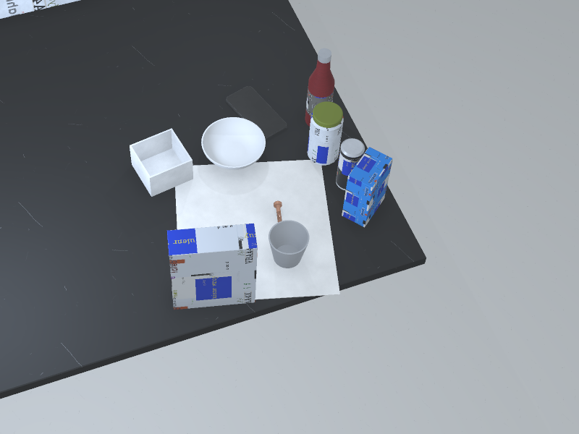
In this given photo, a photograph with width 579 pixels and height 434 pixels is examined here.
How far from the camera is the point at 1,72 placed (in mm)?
2563

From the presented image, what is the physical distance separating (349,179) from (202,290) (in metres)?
0.395

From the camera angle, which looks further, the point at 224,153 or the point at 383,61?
the point at 383,61

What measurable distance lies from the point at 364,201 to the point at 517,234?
1125mm

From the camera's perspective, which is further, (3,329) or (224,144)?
(224,144)

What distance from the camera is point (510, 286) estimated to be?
316.2 cm

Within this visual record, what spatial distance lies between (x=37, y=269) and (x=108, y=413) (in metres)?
0.745

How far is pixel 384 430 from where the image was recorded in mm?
2884

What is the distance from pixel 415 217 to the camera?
3.285 meters

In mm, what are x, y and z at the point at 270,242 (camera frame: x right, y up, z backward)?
(-41, -54, -2233)

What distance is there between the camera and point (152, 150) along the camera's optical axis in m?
2.421

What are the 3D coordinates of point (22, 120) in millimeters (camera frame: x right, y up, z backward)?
(-629, 228, -2484)

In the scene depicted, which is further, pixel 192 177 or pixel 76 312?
pixel 192 177

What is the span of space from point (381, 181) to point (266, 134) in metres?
0.344

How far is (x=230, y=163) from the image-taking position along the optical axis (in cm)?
243.6

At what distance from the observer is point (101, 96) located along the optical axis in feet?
8.322

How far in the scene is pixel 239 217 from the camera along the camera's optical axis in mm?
2359
